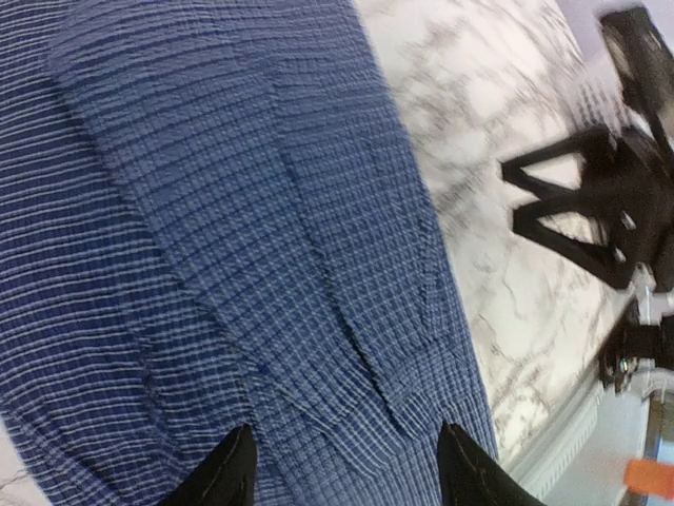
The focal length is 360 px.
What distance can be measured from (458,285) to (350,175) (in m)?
0.120

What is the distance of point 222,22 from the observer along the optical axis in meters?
0.166

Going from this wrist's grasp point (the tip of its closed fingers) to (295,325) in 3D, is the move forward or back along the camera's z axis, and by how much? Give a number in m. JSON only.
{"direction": "forward", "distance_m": 0.089}

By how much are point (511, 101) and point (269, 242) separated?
0.295 meters

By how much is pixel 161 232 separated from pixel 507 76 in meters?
0.358

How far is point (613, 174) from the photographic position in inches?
7.00

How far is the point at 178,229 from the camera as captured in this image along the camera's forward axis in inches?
6.10

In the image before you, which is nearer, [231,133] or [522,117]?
[231,133]

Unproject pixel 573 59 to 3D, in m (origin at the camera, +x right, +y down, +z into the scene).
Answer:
(0.374, -0.326, 0.431)

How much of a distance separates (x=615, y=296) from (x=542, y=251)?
250 millimetres

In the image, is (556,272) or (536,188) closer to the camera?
(536,188)

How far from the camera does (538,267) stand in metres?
0.315

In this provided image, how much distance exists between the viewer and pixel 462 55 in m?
0.283

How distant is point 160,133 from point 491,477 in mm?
184

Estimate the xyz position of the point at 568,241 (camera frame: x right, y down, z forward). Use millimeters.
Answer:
(121, -10, 165)

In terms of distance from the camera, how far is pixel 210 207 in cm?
16.3

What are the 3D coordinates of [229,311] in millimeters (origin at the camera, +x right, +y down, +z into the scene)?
(-56, 25, 166)

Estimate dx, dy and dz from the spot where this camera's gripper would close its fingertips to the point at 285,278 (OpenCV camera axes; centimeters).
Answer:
(-3.1, -4.3, 8.8)

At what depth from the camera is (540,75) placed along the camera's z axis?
359 millimetres

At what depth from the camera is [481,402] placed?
0.797 feet

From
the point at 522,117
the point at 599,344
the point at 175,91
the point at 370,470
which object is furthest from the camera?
the point at 599,344

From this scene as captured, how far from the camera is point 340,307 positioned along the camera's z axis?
196 mm

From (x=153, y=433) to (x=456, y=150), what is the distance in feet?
0.918

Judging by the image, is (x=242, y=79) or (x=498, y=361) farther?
(x=498, y=361)

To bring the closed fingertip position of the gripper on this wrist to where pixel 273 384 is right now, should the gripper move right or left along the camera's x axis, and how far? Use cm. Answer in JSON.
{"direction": "left", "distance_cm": 3.7}

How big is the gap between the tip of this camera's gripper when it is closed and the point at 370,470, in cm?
13.1

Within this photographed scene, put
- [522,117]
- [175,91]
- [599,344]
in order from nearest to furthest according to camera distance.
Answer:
[175,91] → [522,117] → [599,344]
